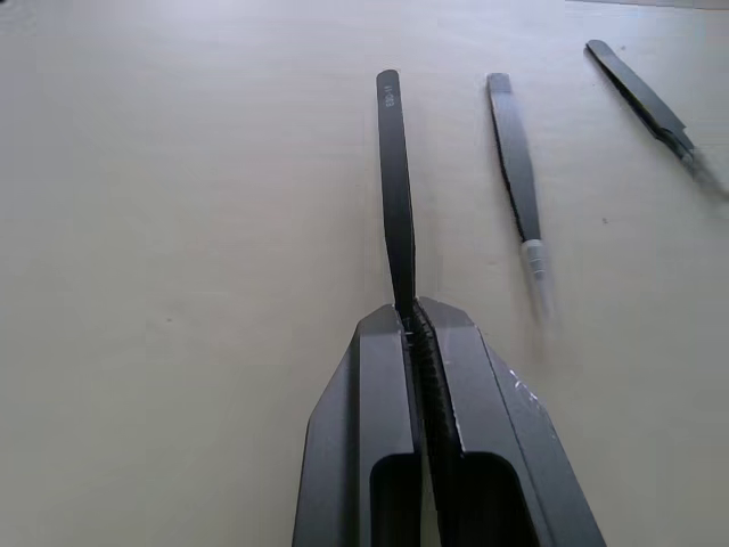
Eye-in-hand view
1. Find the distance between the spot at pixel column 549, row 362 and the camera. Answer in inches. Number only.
4.0
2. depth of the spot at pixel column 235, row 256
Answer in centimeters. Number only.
11.8
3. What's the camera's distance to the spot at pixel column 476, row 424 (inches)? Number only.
2.5
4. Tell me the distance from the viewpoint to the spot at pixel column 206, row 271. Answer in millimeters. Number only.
116
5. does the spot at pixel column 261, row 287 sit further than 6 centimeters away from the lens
yes
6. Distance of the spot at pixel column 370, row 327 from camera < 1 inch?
no
